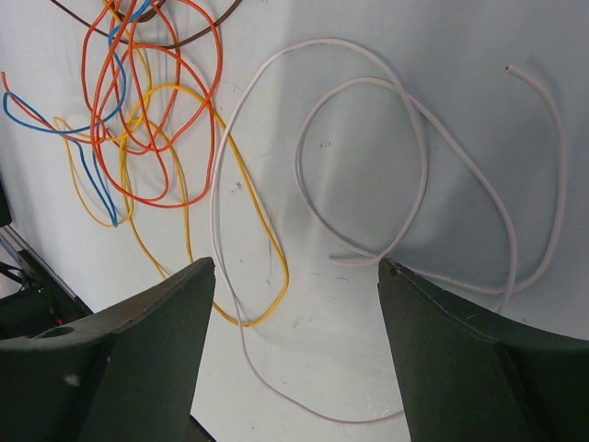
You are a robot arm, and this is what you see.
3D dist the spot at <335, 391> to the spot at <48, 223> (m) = 0.390
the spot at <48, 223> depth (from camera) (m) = 0.412
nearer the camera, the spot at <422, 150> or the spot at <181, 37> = spot at <422, 150>
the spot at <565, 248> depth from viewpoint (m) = 0.109
